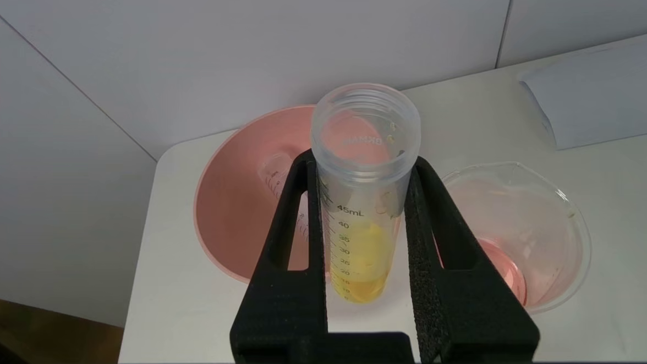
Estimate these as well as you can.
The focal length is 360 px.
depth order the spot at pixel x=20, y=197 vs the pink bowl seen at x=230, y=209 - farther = spot at pixel x=20, y=197
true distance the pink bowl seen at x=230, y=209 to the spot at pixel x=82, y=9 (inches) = 7.4
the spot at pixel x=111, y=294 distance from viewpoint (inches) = 27.5
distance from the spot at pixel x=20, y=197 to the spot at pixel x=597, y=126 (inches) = 24.3
